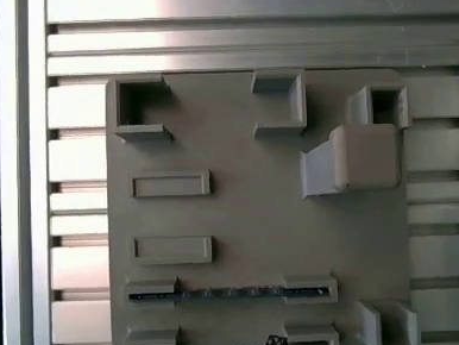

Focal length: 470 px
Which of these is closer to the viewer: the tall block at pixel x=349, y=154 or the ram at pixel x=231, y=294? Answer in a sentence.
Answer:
Checking the tall block at pixel x=349, y=154 against the ram at pixel x=231, y=294, the one with less depth is the tall block.
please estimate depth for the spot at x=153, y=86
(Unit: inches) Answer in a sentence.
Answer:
Relative to the camera, the spot at x=153, y=86 sits at a depth of 12.7 inches.
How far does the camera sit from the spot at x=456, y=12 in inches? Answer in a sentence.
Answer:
The spot at x=456, y=12 has a depth from the camera of 14.1 inches.
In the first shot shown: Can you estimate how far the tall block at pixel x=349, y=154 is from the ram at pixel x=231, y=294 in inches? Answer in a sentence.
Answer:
Measured in 3D, the distance from the ram at pixel x=231, y=294 to the tall block at pixel x=349, y=154 is 6.3 inches.
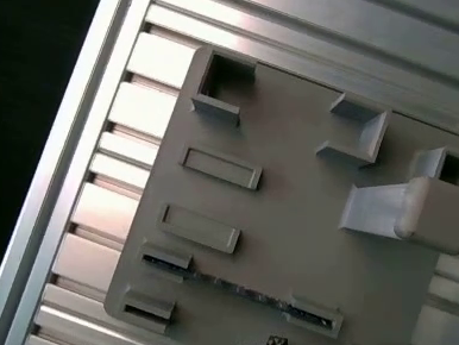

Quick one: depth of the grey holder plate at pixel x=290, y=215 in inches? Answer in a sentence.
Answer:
From the lens, the grey holder plate at pixel x=290, y=215 is about 13.4 inches away.
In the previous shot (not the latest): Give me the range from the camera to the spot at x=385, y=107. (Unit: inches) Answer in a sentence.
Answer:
The spot at x=385, y=107 appears at a camera distance of 13.0 inches.
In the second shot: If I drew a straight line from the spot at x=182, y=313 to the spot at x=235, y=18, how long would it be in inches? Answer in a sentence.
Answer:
The distance of the spot at x=182, y=313 from the spot at x=235, y=18 is about 8.7 inches.
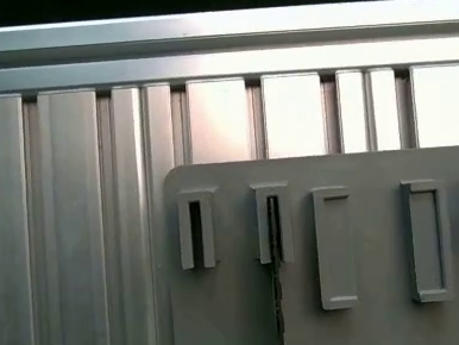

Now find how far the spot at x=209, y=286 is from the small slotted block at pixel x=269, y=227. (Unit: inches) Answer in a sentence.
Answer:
Measured in 3D, the distance from the small slotted block at pixel x=269, y=227 to the spot at x=209, y=286 is 1.8 inches.
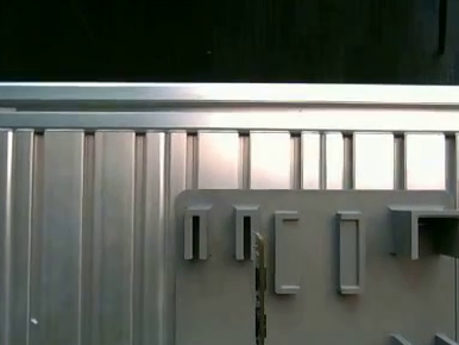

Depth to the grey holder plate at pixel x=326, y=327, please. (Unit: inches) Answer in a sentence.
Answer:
The grey holder plate at pixel x=326, y=327 has a depth from the camera of 13.6 inches.
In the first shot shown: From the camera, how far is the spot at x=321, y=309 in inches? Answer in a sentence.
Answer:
From the lens, the spot at x=321, y=309 is about 13.3 inches away.
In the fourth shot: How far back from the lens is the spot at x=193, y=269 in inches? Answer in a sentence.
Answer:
From the lens, the spot at x=193, y=269 is about 13.8 inches away.
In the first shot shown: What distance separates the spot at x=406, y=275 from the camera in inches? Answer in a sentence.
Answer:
The distance from the camera to the spot at x=406, y=275 comes out to 13.4 inches.
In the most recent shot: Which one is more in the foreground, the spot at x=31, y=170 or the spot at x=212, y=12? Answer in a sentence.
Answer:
Looking at the spot at x=31, y=170 and the spot at x=212, y=12, what sits nearer the lens is the spot at x=31, y=170.
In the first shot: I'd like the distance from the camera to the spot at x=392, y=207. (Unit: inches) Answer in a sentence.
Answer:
The distance from the camera to the spot at x=392, y=207 is 13.6 inches.
